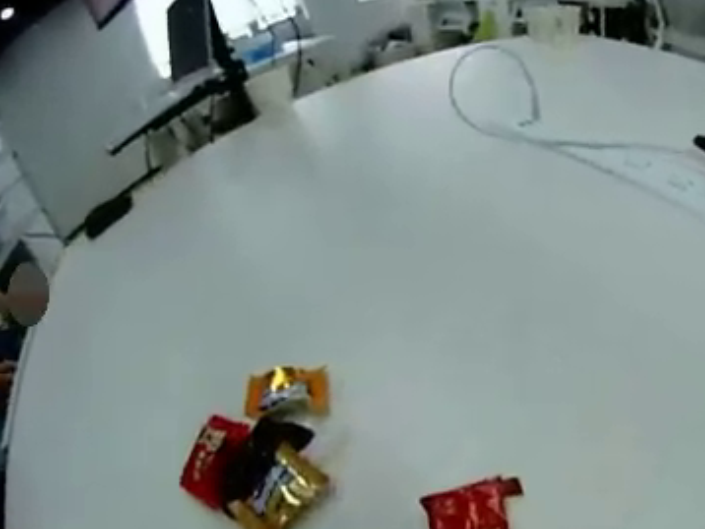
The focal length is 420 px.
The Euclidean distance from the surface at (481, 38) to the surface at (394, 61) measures 111 cm.
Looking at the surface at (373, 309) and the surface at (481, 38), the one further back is the surface at (481, 38).
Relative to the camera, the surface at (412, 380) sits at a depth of 18 cm.
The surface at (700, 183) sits 23 cm from the camera.
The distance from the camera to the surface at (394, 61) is 439 cm.
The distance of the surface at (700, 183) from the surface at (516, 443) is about 26 cm.
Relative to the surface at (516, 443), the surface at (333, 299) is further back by 10 cm.
